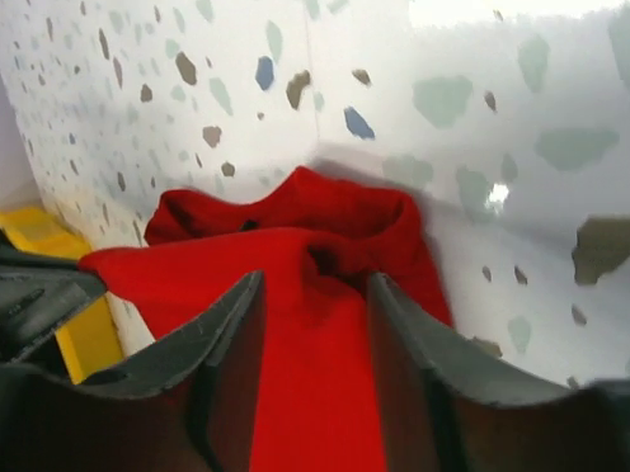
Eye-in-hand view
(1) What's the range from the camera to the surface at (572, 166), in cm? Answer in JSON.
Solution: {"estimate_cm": 13.1}
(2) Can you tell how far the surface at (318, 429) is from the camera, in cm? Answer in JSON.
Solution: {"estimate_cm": 26.3}
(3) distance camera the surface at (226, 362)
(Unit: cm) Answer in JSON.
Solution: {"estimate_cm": 8.7}
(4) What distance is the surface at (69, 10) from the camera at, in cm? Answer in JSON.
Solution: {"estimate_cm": 36.3}
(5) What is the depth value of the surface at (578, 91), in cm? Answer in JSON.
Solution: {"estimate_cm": 12.2}
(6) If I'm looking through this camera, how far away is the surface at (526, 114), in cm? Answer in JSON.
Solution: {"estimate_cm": 13.5}
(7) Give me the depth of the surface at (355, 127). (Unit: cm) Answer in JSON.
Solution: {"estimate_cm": 18.5}
